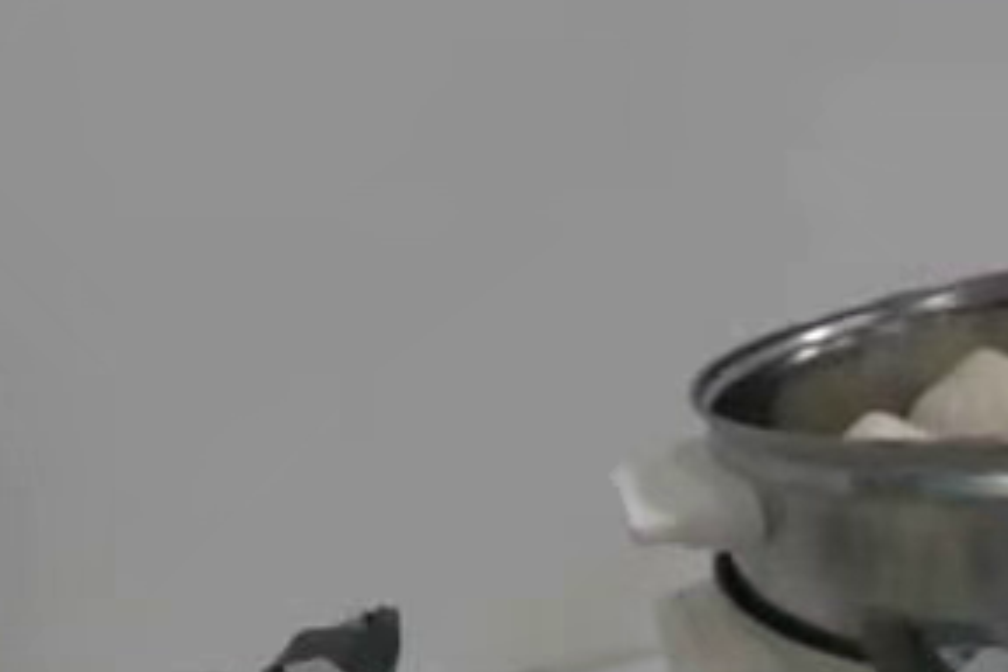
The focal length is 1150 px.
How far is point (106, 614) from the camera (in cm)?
70.2
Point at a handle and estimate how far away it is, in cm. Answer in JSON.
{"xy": [691, 505], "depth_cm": 39.5}
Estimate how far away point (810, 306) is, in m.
0.725
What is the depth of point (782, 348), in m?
0.503
